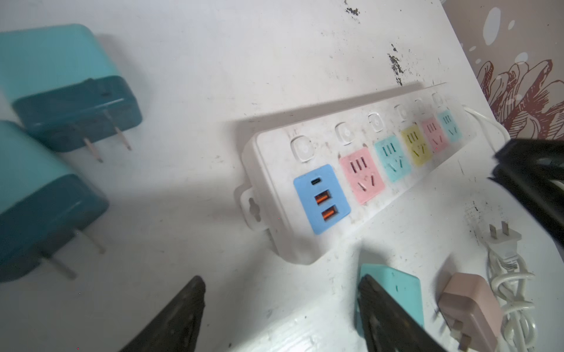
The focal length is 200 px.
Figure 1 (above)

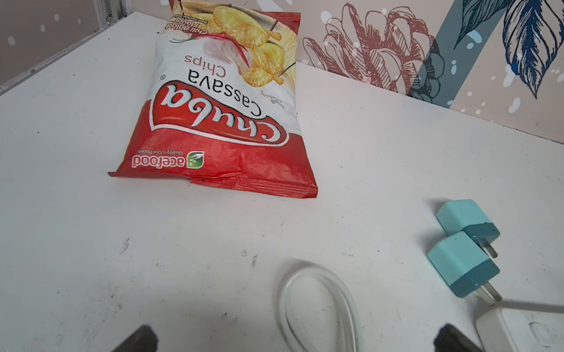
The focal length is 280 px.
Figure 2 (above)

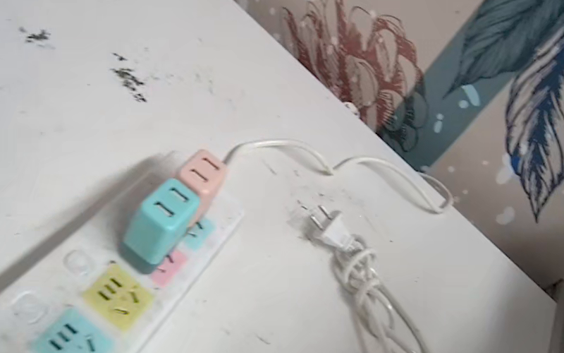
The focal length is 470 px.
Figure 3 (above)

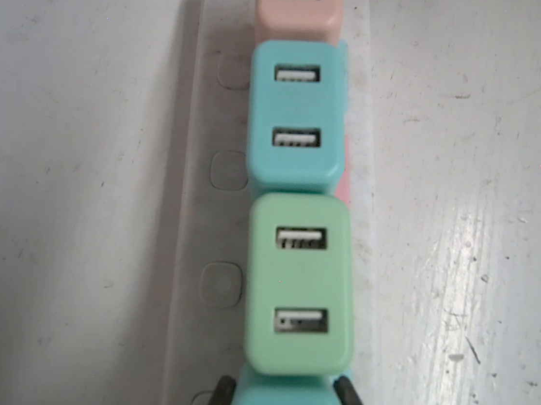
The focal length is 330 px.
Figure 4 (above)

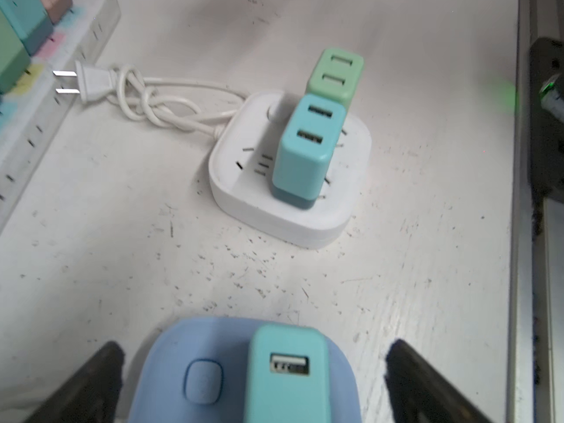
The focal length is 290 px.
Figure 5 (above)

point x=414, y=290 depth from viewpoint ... 7.6 inches.
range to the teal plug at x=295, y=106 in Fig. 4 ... 3.5 inches.
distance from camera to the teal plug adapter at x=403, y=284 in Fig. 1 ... 5.5 inches.
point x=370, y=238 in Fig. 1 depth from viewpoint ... 6.7 inches.
